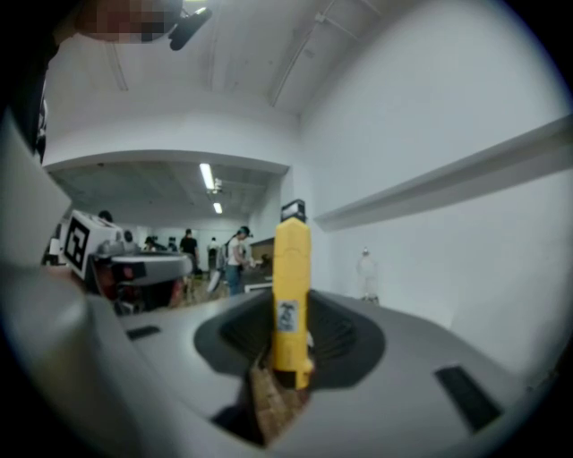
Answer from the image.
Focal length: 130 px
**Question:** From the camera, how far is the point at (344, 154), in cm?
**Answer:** Around 93.1 cm

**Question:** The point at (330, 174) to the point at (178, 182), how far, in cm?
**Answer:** Around 579.8 cm

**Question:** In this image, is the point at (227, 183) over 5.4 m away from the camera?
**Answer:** Nope

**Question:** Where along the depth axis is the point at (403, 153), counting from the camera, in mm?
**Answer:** Around 527 mm

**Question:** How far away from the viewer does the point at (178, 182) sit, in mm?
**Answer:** Around 4218 mm

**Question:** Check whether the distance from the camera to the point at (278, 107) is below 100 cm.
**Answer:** Nope

